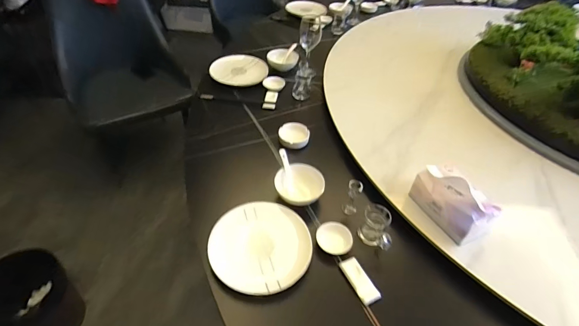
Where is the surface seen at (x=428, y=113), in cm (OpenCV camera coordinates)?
(43.7, -15.7, 102.3)

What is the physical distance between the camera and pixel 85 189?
1623 millimetres

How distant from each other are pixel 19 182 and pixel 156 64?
1.031 meters

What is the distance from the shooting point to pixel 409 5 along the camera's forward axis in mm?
1806

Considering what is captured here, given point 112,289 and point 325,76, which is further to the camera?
point 112,289

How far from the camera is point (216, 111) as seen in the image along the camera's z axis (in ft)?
3.228

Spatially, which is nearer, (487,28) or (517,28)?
(517,28)

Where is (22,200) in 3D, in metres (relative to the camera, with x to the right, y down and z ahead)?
(-1.468, 0.207, 1.783)

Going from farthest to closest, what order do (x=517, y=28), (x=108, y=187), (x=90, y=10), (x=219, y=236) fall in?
(x=108, y=187)
(x=90, y=10)
(x=517, y=28)
(x=219, y=236)

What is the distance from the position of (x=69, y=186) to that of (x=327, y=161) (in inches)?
53.88

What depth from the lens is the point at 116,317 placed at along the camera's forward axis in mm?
1277

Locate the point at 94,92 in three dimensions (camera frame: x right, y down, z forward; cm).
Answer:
(-95.2, -34.5, 159.0)

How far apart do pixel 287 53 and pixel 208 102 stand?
0.377 m

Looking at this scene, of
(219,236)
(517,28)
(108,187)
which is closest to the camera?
(219,236)

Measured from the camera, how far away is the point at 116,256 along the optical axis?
1442mm

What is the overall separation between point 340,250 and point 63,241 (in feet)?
4.662

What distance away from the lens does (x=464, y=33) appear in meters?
1.465

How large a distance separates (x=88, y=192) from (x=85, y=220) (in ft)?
0.472

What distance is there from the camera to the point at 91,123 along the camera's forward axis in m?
1.598

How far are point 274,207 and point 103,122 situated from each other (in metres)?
1.327

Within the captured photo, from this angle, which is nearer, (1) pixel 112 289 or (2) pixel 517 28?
(2) pixel 517 28

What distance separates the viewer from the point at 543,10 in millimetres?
1107

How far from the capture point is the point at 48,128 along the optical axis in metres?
1.950
